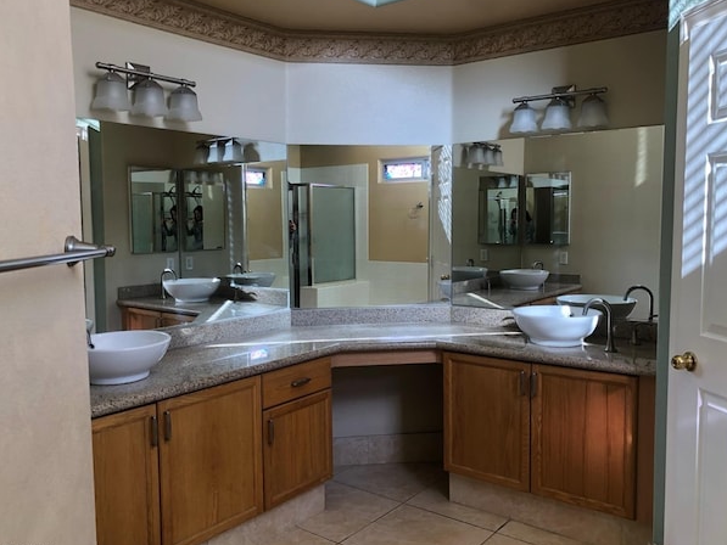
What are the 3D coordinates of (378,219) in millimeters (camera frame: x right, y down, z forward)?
(88, -316, 3554)

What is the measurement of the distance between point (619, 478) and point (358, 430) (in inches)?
62.4

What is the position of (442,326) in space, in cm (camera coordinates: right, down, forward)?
(45, 31, 341)

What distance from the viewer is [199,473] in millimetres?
2333

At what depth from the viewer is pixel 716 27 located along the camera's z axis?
1890mm

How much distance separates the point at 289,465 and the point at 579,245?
1.84 m

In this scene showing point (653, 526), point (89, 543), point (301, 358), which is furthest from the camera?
point (301, 358)

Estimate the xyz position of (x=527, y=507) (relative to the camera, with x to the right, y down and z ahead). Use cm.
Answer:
(80, 114, 287)

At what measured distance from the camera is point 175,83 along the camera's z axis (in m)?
2.86

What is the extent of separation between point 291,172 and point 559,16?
5.40 feet

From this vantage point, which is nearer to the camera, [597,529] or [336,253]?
[597,529]

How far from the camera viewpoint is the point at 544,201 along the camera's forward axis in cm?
321

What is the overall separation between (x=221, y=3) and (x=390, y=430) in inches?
101

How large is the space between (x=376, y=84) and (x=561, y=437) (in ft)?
7.02

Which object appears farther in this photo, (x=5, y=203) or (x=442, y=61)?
(x=442, y=61)

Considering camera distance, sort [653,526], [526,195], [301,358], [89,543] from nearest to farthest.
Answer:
[89,543]
[653,526]
[301,358]
[526,195]

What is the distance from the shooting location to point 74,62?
8.11 feet

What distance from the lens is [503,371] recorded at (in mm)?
2801

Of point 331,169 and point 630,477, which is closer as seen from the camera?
point 630,477

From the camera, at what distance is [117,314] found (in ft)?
8.71

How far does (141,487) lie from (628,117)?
273 cm

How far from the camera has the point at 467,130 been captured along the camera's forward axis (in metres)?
3.45

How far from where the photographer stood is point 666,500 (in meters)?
2.17
